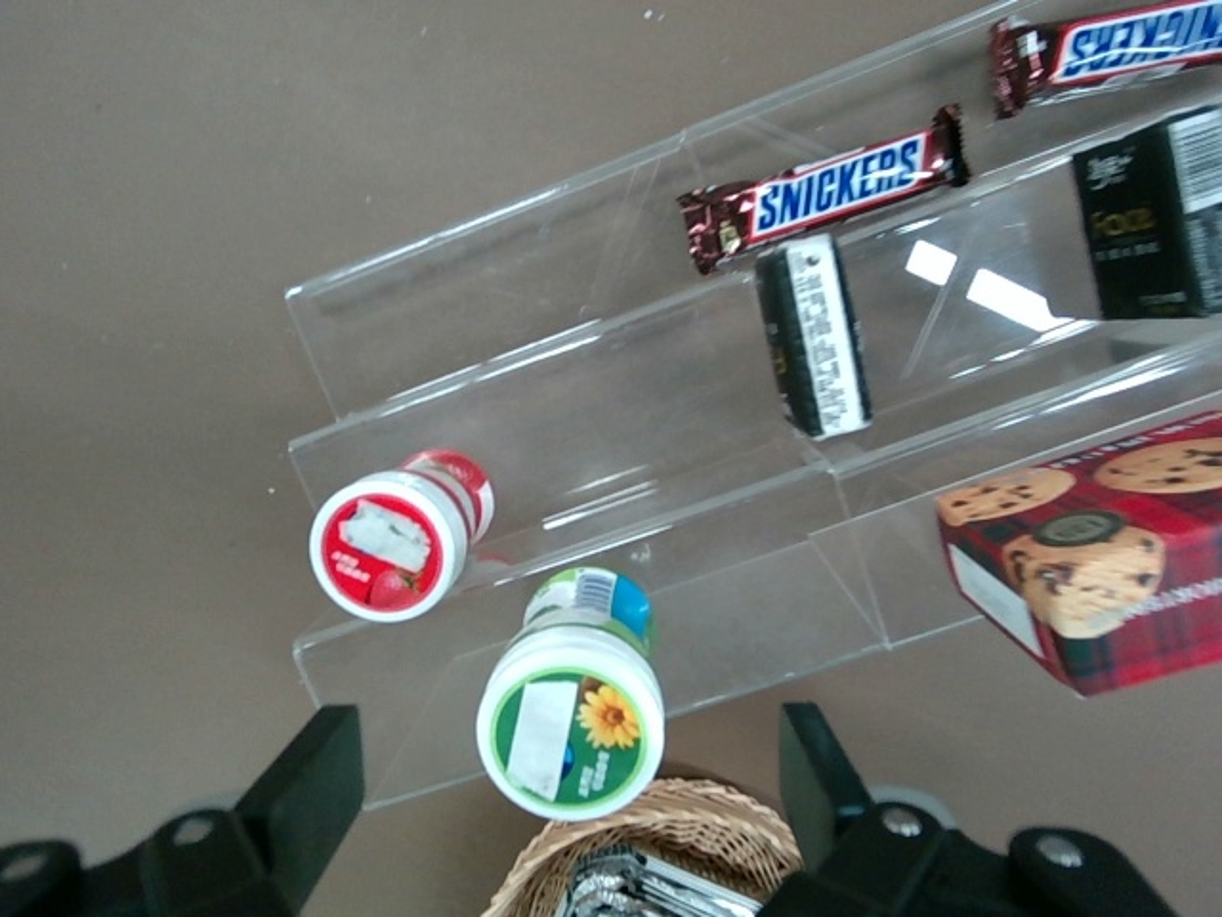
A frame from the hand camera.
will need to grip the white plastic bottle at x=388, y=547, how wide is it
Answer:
5.1 cm
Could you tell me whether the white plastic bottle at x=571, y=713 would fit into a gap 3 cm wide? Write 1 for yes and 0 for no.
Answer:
0
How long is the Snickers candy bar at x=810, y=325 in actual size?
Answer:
7.4 cm
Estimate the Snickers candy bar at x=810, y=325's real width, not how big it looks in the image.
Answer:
3.4 cm
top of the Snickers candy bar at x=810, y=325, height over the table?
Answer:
14.5 cm
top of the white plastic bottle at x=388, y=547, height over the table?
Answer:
17.5 cm
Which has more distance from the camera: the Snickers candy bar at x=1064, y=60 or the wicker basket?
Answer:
the wicker basket
